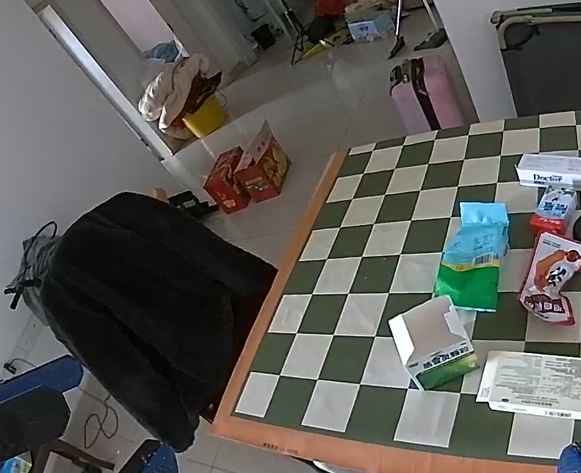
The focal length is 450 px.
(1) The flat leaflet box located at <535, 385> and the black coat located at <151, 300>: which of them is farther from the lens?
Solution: The black coat
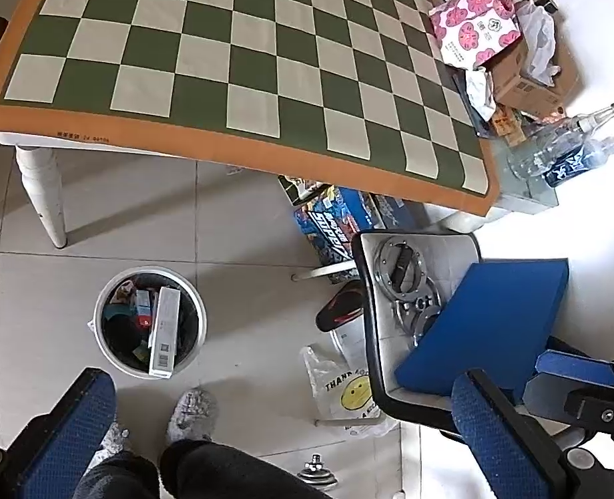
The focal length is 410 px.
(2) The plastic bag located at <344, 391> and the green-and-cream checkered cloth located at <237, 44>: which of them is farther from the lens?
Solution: The plastic bag
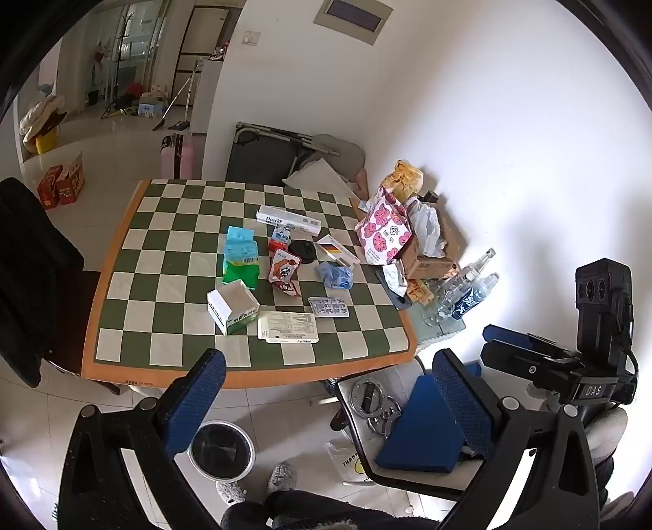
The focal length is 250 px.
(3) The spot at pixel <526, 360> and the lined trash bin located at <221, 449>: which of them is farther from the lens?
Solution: The lined trash bin located at <221, 449>
